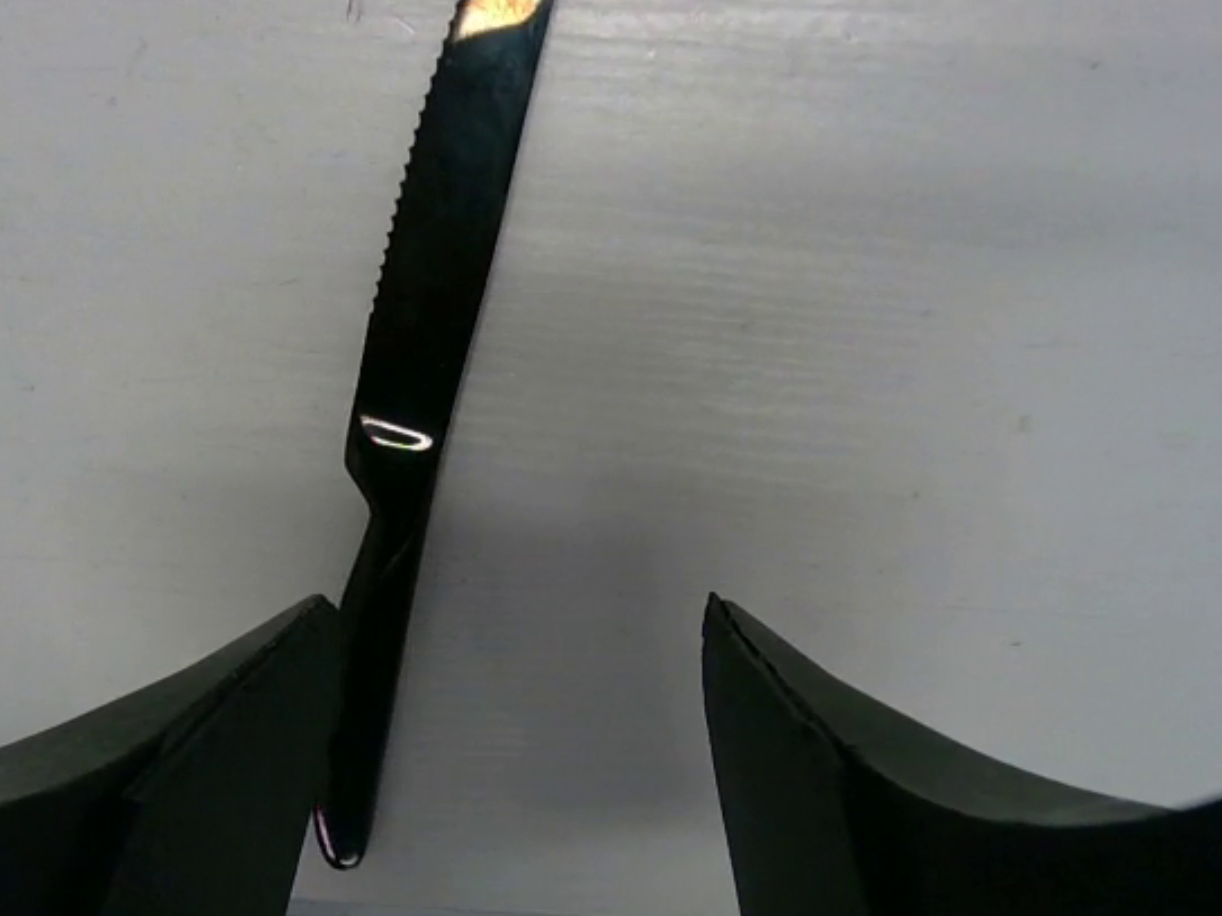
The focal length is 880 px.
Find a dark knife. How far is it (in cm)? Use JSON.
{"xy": [471, 127], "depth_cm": 15.3}
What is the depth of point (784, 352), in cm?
16.8
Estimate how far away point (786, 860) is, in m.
0.098
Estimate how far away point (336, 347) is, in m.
0.171
